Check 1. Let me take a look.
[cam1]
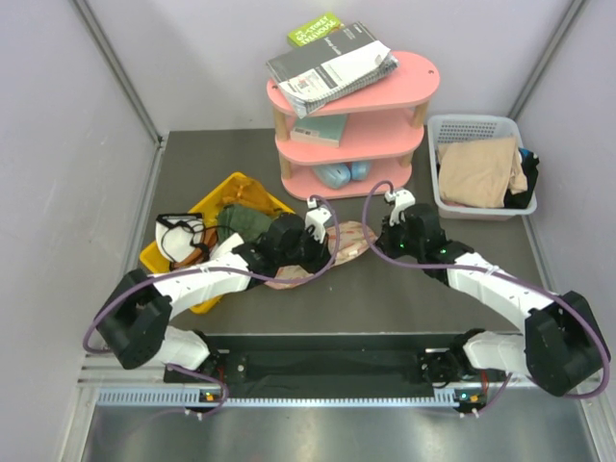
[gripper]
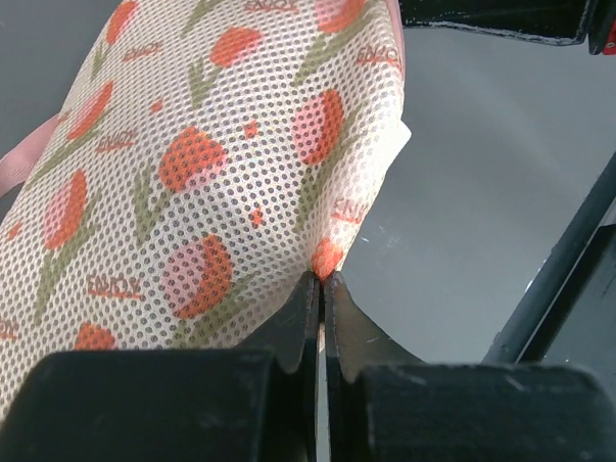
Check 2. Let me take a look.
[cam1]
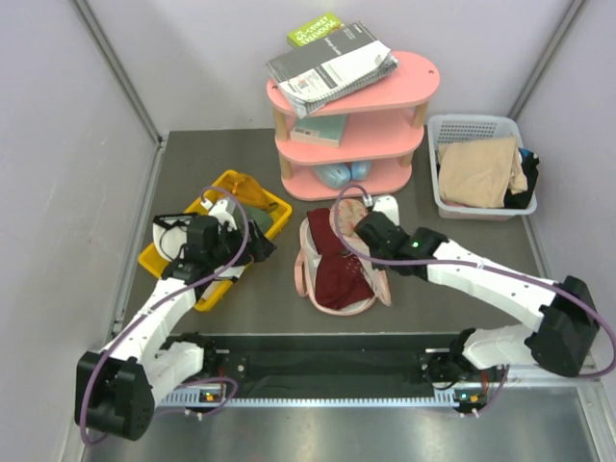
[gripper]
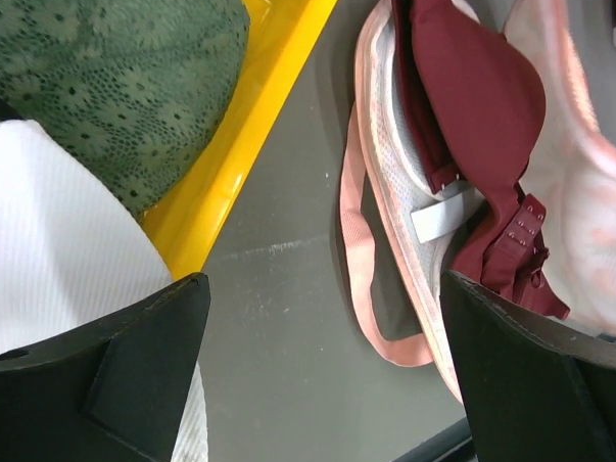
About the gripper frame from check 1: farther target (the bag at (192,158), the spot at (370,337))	The bag at (192,158)
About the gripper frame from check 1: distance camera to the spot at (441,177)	0.28 m
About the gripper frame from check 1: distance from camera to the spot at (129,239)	0.14 m
